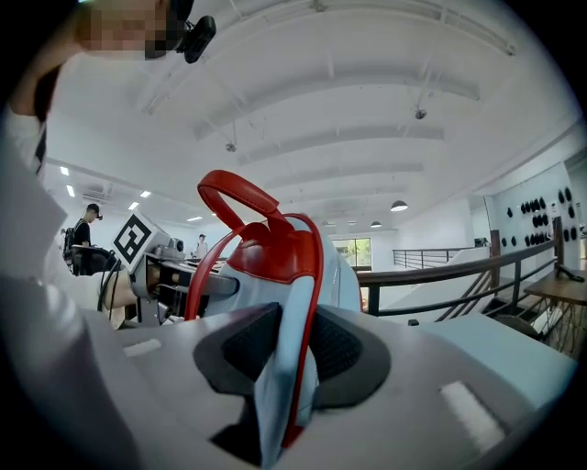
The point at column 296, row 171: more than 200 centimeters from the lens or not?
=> yes
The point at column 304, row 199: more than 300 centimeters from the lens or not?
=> yes
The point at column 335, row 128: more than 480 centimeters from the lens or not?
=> no
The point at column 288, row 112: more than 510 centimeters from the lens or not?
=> no
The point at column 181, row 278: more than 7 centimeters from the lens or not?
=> yes
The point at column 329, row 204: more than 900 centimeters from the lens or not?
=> no
